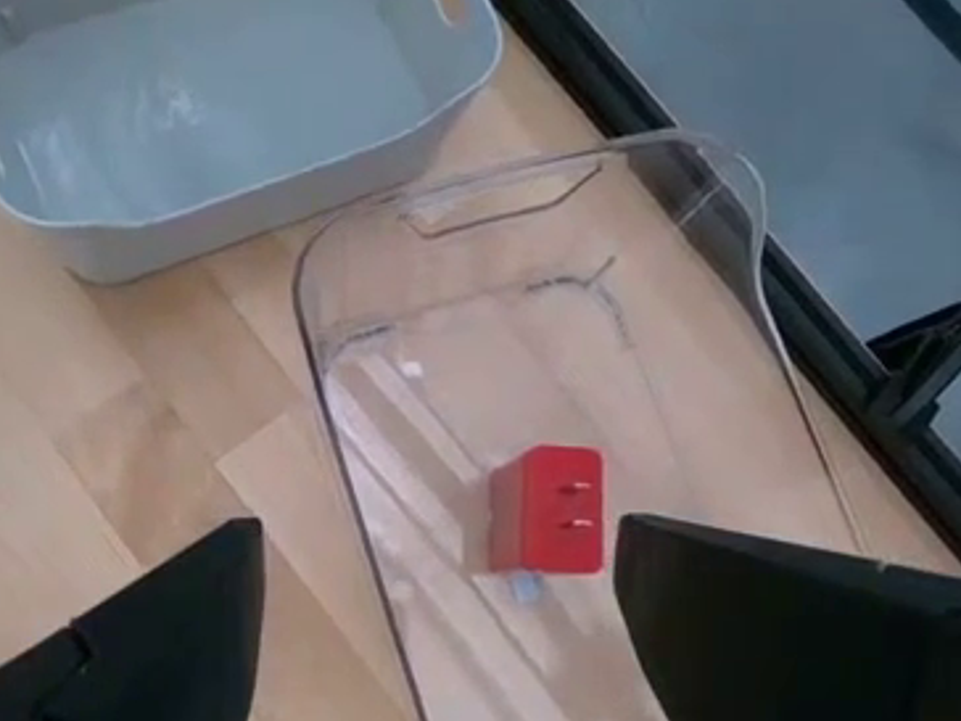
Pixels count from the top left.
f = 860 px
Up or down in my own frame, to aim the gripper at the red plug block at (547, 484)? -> It's down.
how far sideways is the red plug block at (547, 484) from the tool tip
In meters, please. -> 0.053 m right, approximately.
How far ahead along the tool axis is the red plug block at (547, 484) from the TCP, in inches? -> Approx. 7.5 in.
